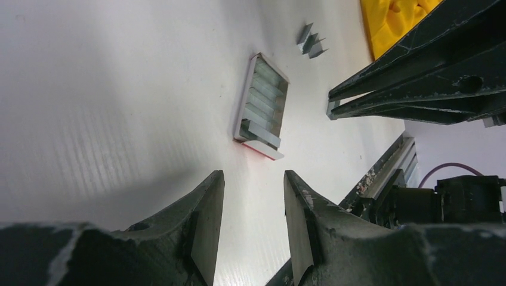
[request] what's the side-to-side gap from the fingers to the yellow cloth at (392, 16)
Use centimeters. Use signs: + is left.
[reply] -20.9
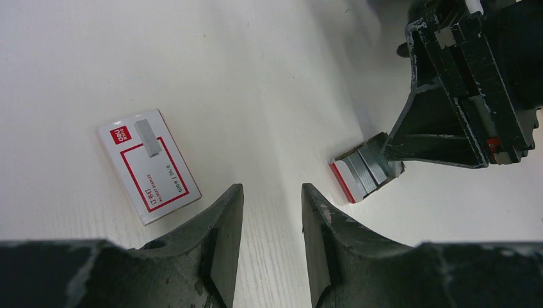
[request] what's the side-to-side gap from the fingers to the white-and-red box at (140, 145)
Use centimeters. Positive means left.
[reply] 8.5
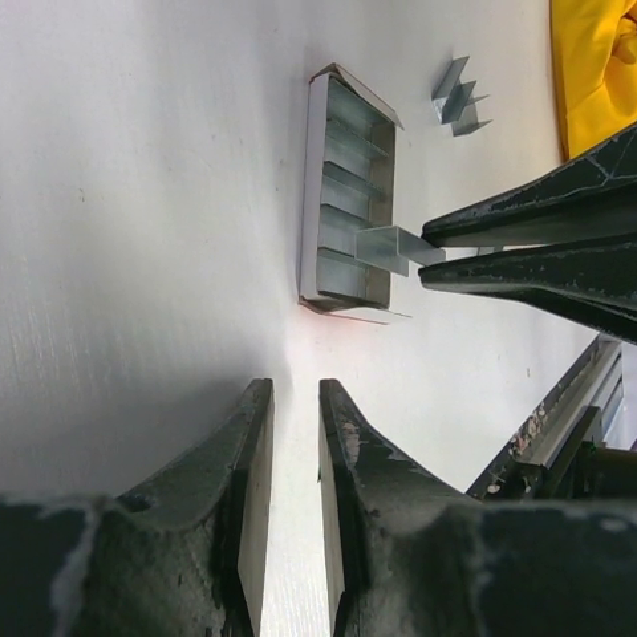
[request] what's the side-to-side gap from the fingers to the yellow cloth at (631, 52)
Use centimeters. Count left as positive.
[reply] -23.6
